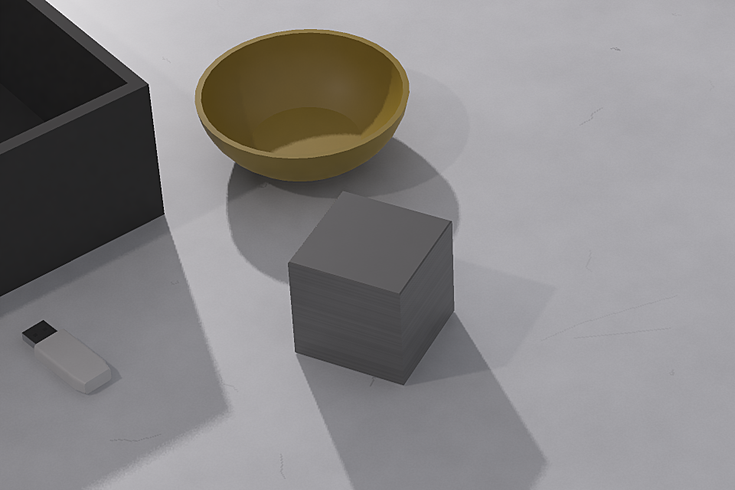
the cube at column 372, row 287/the bowl at column 302, row 102 farther from lens: the bowl
front-most of the point at column 465, row 4, the point at column 345, row 365: the point at column 345, row 365
depth of the point at column 304, row 119: 47 inches
the point at column 90, row 132 camera distance: 43 inches
the point at column 3, row 225 depth: 43 inches
3D distance between the bowl at column 302, row 102 and the cube at column 372, row 287: 8 inches
distance from camera to the point at column 50, row 69: 46 inches
